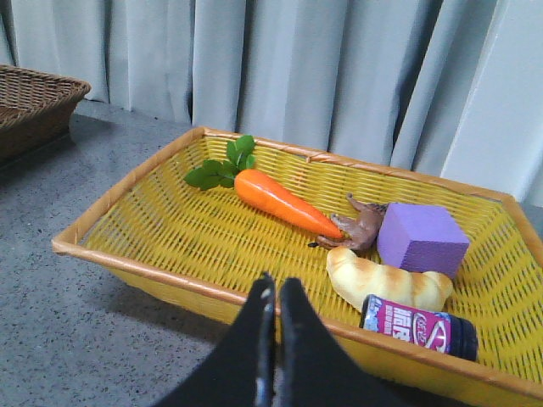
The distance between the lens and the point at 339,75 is 0.644 meters.
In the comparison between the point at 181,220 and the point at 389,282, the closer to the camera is the point at 389,282.
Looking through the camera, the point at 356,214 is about 0.506 meters away.
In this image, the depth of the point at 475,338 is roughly 0.295 meters.
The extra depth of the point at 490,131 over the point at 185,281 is 0.334 meters.
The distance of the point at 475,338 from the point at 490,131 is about 0.419 meters.
